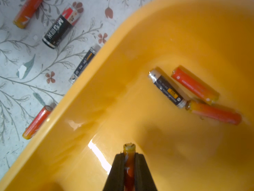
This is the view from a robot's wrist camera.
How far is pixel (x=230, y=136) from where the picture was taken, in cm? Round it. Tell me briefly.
Maybe 11 centimetres.
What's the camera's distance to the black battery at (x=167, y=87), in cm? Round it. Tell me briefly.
Close to 11 centimetres.
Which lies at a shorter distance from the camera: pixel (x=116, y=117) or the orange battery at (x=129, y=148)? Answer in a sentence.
The orange battery at (x=129, y=148) is nearer.
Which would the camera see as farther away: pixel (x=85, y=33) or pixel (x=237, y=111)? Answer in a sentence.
That's pixel (x=85, y=33).
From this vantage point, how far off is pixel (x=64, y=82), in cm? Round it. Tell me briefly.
Maybe 14 centimetres.
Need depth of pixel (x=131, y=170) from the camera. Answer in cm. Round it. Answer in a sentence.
Pixel (x=131, y=170) sits about 8 centimetres away.
